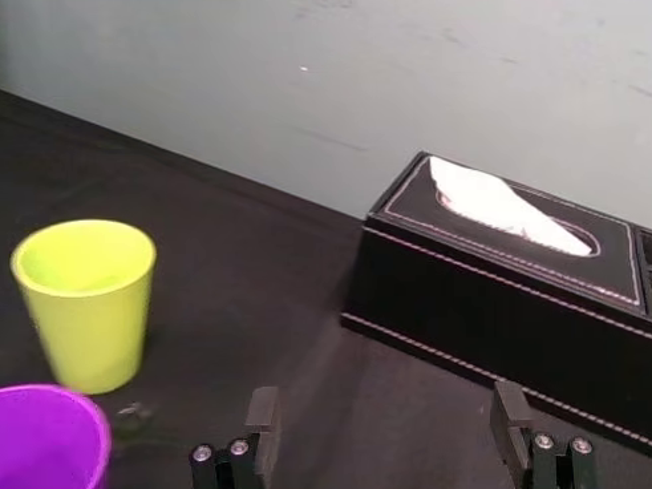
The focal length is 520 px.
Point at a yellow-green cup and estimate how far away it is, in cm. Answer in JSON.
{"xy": [84, 271], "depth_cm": 29.5}
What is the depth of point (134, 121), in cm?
88.4
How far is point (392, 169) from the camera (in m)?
0.748
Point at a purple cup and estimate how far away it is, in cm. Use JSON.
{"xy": [16, 457], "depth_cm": 20.7}
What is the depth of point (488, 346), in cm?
33.7
